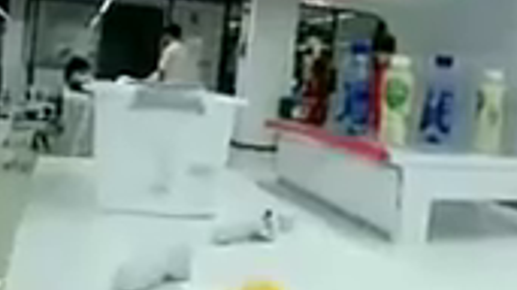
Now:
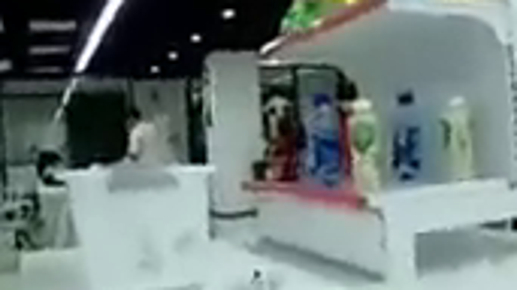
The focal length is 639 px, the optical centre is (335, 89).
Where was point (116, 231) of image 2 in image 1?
[134, 148]
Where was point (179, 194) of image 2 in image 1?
[203, 121]
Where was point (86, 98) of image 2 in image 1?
[125, 9]
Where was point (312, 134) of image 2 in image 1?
[345, 81]
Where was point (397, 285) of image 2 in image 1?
[405, 248]
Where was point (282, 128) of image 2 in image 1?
[315, 70]
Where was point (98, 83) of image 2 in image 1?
out of view
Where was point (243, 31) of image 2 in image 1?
out of view
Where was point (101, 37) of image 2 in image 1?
out of view
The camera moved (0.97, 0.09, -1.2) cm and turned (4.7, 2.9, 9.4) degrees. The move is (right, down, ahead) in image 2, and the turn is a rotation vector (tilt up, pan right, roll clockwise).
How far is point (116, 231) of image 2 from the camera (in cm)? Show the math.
In image 1: (134, 148)
Lens distortion: too large to triangulate
Estimated depth ~ 108.7 cm
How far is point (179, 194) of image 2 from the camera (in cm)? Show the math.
In image 1: (203, 121)
Lens distortion: small
Corrected for the turn = (203, 121) rotated by (-4.7, -2.9, -9.4) degrees = (179, 199)
Parallax in y = 199 - 194 = 5 px, too small to triangulate
Estimated depth ~ 115.4 cm
